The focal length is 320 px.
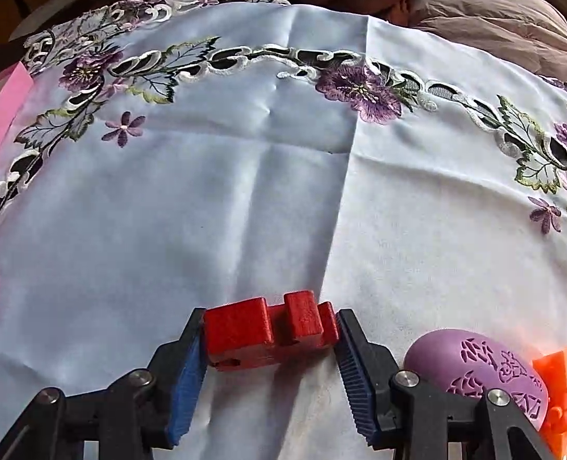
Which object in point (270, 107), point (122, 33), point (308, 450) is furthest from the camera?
point (122, 33)

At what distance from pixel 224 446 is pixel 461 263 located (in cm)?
13.3

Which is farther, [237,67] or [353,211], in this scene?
[237,67]

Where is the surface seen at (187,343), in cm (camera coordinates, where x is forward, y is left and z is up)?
(9.4, 3.0, -3.6)

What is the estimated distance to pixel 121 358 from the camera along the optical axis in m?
0.114

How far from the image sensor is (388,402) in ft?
0.235

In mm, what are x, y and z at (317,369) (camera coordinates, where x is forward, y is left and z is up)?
(116, -13, -54)

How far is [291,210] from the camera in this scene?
0.150 metres

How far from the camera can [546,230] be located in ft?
0.476

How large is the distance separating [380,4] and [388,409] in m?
0.502

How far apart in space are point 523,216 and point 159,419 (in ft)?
0.655

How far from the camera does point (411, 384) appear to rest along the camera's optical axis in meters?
0.075

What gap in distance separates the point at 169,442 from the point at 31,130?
0.244m

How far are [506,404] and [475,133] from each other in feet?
0.578

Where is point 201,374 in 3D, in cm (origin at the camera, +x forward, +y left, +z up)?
(9.8, 2.7, -4.9)

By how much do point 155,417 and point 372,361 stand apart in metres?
0.062

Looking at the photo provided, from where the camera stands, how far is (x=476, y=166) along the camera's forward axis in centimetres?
16.7

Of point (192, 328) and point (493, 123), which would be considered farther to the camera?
point (493, 123)

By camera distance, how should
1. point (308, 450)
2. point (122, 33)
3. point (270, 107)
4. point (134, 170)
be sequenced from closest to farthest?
point (308, 450), point (134, 170), point (270, 107), point (122, 33)

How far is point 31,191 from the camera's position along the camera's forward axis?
152 millimetres

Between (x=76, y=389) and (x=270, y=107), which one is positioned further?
(x=270, y=107)

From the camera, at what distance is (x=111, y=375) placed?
0.360ft

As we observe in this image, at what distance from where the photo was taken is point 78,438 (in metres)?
0.060
